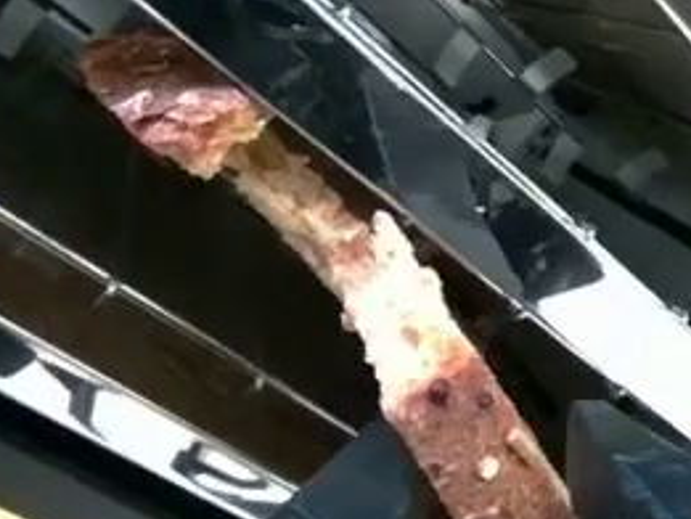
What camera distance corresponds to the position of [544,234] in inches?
4.19

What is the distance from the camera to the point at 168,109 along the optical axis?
95mm

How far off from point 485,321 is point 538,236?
0.014m

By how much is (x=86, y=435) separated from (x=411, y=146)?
0.052m

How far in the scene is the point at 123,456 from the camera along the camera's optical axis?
0.108 metres

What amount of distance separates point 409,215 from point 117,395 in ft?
0.132

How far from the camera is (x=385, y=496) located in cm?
7.7

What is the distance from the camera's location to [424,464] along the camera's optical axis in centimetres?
8.9

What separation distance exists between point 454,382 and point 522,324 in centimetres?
2.4

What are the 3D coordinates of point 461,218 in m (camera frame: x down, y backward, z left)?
(-0.005, -0.103, -0.014)

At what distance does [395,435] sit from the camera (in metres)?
0.092

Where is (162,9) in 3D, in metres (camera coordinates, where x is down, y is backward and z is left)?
(-0.025, -0.090, 0.018)

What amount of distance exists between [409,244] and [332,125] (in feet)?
0.053

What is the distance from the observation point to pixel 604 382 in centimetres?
11.6

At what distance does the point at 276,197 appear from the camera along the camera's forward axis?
0.324ft

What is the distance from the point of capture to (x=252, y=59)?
91 millimetres

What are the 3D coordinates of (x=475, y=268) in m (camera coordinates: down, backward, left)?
(0.001, -0.106, -0.016)
